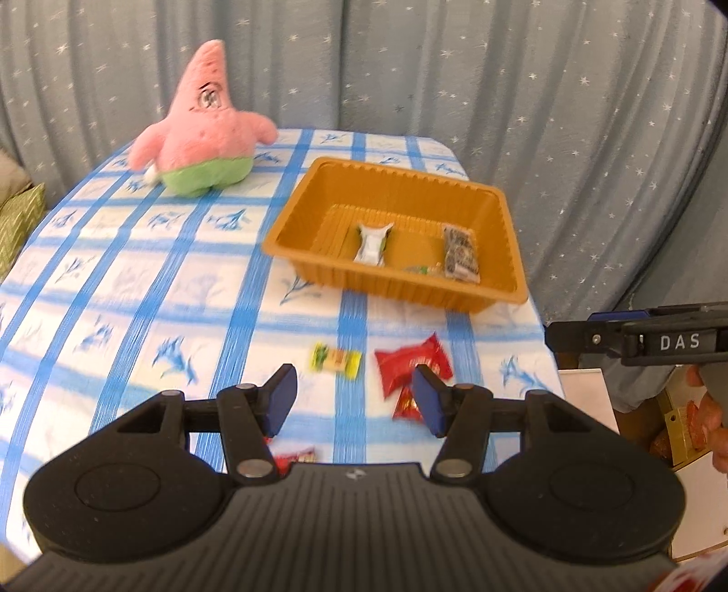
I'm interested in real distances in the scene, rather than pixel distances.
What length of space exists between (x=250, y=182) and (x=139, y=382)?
1.234ft

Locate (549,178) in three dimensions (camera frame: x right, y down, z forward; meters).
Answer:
(0.574, -0.323, 0.847)

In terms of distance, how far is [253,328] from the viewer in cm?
34.1

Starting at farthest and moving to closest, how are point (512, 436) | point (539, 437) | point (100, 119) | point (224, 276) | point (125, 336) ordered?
point (100, 119), point (224, 276), point (125, 336), point (512, 436), point (539, 437)

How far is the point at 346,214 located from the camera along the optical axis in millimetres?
480

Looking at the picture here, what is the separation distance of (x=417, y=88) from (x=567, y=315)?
3.614 ft

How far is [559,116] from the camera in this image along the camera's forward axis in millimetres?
719

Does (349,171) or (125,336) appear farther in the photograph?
(349,171)

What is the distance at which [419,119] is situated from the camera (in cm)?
75.0

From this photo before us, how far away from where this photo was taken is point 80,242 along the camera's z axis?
0.408 metres

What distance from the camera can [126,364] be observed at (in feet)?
0.953

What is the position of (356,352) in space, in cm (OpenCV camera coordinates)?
(0.1, 6.2, 32.4)

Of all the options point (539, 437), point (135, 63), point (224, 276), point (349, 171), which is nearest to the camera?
point (539, 437)

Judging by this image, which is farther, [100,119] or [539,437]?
[100,119]

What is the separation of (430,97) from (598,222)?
2.508ft

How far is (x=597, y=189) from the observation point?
2.956 ft

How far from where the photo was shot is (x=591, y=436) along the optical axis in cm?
6.0

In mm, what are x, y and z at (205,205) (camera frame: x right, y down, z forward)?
(-233, -130, 483)

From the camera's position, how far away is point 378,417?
0.932 ft

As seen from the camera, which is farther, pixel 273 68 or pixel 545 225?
pixel 545 225

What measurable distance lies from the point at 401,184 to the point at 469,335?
0.763 feet

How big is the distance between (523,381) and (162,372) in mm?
367

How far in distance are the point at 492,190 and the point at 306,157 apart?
1.170 feet
